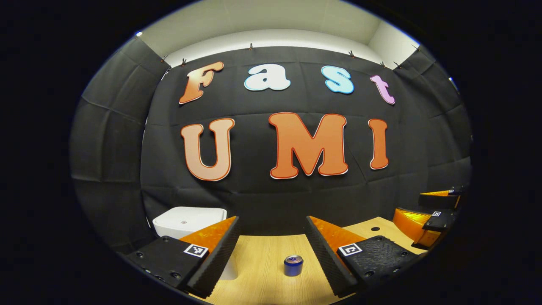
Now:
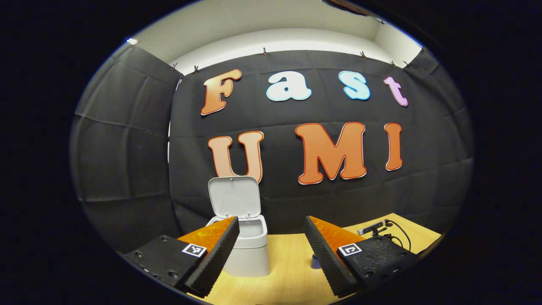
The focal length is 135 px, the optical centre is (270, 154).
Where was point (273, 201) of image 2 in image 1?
[242, 197]
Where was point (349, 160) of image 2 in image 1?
[329, 155]
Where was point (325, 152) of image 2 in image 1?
[301, 144]
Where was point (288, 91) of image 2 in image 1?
[266, 82]
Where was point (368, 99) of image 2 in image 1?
[351, 93]
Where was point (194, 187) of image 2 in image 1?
[163, 177]
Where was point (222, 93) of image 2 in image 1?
[201, 83]
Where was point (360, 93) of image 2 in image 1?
[343, 87]
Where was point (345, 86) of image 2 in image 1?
[327, 79]
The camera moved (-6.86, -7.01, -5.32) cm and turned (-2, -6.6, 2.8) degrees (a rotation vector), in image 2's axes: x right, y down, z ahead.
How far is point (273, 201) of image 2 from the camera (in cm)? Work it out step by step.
Same point in image 1: (242, 197)
Lens distortion: too large to triangulate
Estimated depth: about 68.1 cm
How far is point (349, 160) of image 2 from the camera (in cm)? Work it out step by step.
Same point in image 1: (329, 155)
Lens distortion: too large to triangulate
Estimated depth: about 59.6 cm
